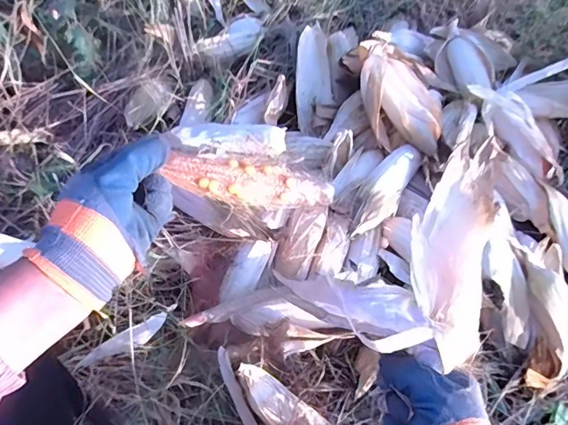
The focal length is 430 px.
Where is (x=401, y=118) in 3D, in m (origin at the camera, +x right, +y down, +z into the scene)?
(0.210, -0.168, 0.774)

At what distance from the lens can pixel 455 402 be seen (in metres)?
0.325

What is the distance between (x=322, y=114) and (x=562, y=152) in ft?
1.601

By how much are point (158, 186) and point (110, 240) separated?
0.201ft

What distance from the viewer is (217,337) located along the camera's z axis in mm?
656

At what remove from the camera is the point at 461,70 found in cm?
92.3

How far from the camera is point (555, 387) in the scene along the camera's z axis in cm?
67.0

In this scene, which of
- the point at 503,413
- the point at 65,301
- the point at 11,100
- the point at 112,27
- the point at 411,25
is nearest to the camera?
the point at 65,301

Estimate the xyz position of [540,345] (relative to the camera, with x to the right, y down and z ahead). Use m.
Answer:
(0.398, 0.207, 0.672)

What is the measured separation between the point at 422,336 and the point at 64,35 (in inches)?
36.54

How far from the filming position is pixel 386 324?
0.358 metres

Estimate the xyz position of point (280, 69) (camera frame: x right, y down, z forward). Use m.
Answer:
(-0.007, -0.310, 0.935)

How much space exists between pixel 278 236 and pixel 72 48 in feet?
2.068

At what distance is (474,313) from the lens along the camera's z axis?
1.164 ft

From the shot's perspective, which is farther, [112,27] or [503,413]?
[112,27]

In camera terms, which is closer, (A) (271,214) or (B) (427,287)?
(B) (427,287)

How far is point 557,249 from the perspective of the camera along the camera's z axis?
2.247ft

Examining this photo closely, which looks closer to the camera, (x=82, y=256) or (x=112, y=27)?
(x=82, y=256)

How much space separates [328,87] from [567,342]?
24.50 inches

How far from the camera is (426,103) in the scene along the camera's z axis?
2.688 ft

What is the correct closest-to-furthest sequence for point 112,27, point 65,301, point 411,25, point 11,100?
point 65,301
point 11,100
point 112,27
point 411,25

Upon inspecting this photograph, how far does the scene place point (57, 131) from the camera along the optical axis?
88.2cm

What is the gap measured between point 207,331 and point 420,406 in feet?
1.294
